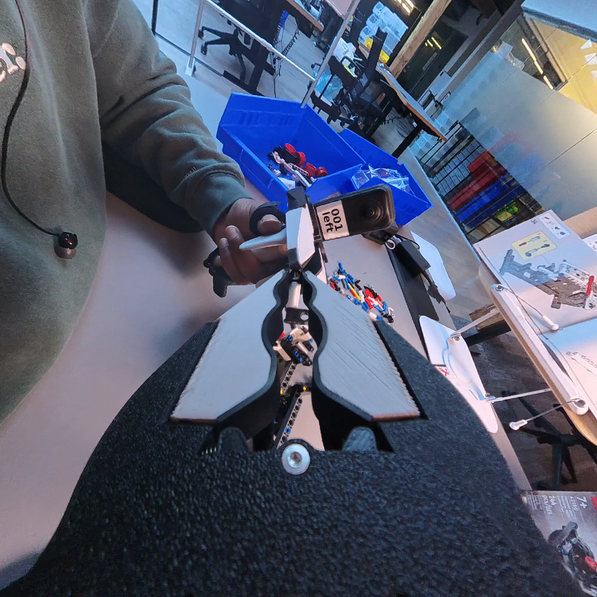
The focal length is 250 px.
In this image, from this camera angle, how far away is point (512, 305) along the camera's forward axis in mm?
418

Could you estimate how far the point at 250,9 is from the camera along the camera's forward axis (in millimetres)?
2185

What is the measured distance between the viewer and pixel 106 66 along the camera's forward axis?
0.847ft

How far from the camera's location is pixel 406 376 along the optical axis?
0.244 feet

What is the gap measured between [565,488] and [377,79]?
14.067ft

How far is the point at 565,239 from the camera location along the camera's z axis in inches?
16.52

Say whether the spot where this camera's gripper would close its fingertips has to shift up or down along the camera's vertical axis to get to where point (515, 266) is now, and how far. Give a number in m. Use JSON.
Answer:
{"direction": "up", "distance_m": 0.042}

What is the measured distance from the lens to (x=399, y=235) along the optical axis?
78.1 cm

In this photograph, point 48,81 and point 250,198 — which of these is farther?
point 250,198

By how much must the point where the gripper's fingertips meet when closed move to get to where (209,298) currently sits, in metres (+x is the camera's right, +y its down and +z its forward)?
(-0.114, 0.014, 0.168)

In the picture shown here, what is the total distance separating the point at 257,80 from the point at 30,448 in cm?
327.9

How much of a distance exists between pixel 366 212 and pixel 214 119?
0.49 m

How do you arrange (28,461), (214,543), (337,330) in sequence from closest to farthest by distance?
1. (214,543)
2. (337,330)
3. (28,461)

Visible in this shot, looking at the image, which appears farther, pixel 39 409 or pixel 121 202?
pixel 121 202

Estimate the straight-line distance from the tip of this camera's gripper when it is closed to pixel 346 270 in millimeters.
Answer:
381

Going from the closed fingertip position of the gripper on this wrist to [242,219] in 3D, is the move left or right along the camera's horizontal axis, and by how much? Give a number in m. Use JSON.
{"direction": "left", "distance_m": 0.060}

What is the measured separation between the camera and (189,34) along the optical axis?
245.0cm

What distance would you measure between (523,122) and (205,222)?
5701mm

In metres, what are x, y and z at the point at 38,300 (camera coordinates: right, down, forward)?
(-0.187, 0.001, 0.180)

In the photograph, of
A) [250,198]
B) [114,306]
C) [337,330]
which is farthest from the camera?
[250,198]

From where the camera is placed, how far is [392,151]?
4.21 meters

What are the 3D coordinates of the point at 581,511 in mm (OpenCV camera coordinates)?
(390, 293, 344)

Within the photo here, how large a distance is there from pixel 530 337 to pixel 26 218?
603 millimetres

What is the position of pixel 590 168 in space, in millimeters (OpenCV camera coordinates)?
(3645, -1631, 3132)

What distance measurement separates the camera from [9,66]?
14.7 cm

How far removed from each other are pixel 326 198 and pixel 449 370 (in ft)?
1.61

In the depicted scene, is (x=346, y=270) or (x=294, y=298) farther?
(x=346, y=270)
